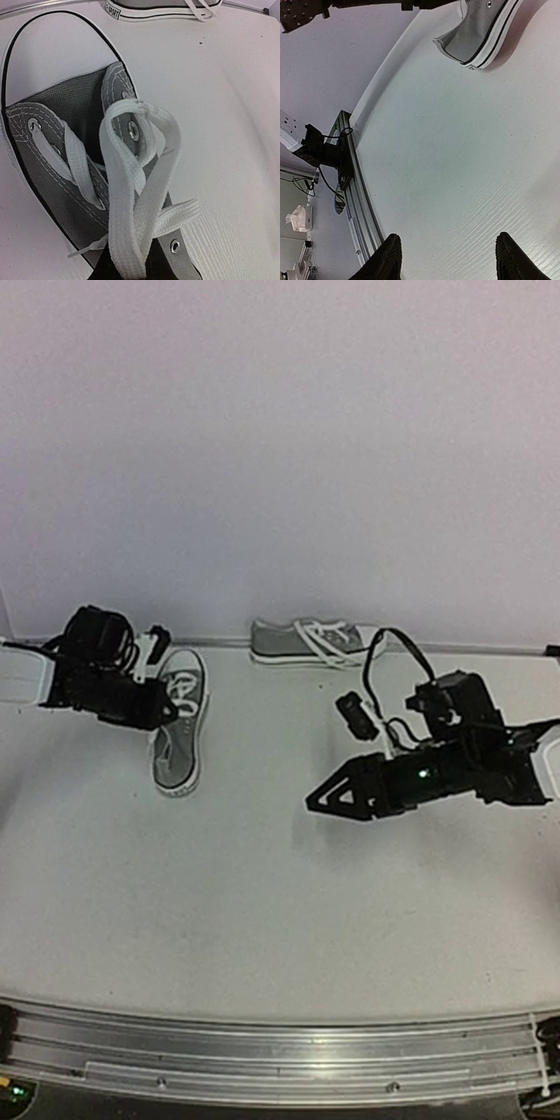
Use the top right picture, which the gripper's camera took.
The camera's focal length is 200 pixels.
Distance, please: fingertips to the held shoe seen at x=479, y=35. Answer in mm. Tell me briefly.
About 233 mm.
